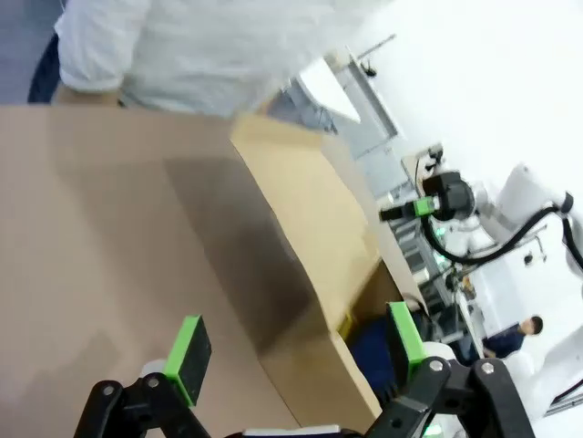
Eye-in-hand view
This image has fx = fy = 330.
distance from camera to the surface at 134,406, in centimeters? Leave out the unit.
8.7

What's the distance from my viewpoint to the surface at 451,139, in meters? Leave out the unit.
3.616

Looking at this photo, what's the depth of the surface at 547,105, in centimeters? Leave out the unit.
293.3

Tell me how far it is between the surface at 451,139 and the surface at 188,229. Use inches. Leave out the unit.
158.5

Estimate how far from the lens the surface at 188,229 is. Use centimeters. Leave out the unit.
30.5

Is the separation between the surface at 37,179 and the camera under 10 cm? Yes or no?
no

